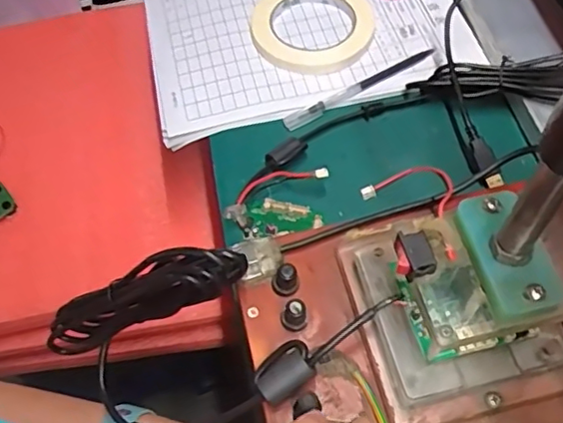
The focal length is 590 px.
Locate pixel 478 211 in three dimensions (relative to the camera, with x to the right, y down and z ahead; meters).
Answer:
(0.097, 0.000, 0.291)

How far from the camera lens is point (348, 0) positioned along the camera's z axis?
1.841 feet

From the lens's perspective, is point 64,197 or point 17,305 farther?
point 64,197

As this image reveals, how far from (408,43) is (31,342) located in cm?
47.7

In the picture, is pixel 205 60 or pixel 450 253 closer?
pixel 450 253

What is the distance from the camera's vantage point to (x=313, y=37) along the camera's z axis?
1.806ft

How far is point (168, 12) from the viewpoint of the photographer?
570 millimetres

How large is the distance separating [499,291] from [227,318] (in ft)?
1.359

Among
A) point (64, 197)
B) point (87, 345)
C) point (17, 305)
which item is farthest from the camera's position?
point (64, 197)

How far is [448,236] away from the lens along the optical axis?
11.51 inches

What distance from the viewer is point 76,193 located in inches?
26.14

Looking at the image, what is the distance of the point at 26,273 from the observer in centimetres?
61.5

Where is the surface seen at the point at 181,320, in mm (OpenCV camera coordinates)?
(-107, 116, 632)

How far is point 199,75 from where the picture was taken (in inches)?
20.90

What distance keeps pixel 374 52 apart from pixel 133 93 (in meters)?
0.330

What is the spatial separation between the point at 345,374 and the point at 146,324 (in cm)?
36.1

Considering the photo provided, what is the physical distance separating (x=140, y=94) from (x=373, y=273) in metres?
0.477

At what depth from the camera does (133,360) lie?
66.0 centimetres

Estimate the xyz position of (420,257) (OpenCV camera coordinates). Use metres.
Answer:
(0.065, 0.022, 0.278)

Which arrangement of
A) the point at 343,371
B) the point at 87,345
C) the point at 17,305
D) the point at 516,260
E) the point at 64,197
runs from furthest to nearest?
the point at 64,197 > the point at 17,305 > the point at 87,345 > the point at 343,371 > the point at 516,260

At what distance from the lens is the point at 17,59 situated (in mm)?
759

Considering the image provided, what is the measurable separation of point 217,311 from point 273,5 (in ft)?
1.030

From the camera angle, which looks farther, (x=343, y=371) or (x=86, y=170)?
(x=86, y=170)
